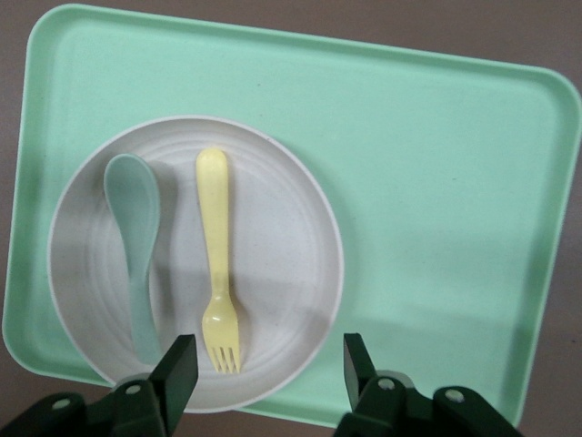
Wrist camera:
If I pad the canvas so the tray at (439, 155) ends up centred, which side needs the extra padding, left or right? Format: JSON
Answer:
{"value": "right"}
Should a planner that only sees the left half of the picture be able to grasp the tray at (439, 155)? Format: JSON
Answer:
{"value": "no"}
